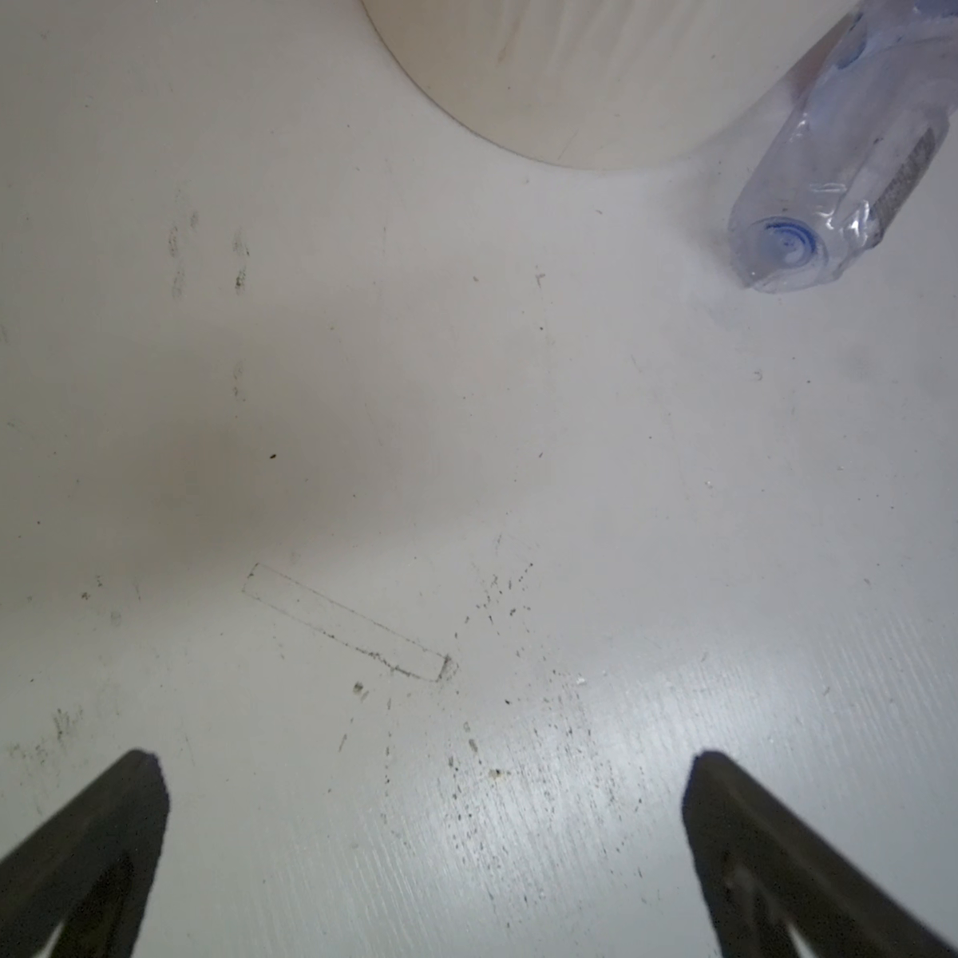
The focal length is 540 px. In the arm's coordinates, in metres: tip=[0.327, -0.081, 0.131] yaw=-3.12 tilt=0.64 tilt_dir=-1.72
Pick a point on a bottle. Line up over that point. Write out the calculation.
Bottle: pixel (846, 161)
Going straight down, the gripper lands at: (390, 664)
Offset right in the picture ≈ 0.168 m
Offset up in the picture ≈ 0.174 m
Picture right, in the arm's axes = (cos(yaw), sin(yaw)) = (cos(-3.12), sin(-3.12)) = (-1.000, -0.022)
Picture up, in the arm's axes = (-sin(yaw), cos(yaw)) = (0.022, -1.000)
Move = offset right × picture right + offset up × picture up = 0.168 × (-1.000, -0.022) + 0.174 × (0.022, -1.000) = (-0.164, -0.178) m
Target = tip + move = (0.327, -0.081) + (-0.164, -0.178) = (0.163, -0.259) m
Distance to move = √((-0.164)² + (-0.178)²) = 0.242 m
Lined up before the move (within 0.02 m)? 0.242 ≥ 0.02, so no
